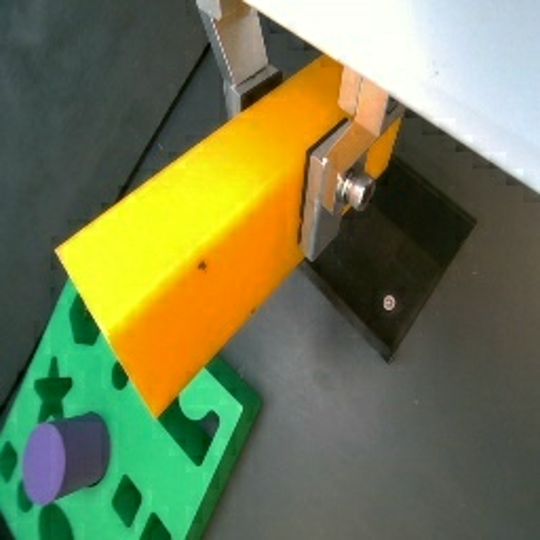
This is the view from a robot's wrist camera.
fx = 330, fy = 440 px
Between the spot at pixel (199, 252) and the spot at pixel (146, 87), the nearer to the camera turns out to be the spot at pixel (199, 252).
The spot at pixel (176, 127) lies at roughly 40 cm from the camera.
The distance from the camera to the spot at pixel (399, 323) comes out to 28 cm.
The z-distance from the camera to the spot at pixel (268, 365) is 33 cm.
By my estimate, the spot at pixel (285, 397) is 32 cm from the camera.
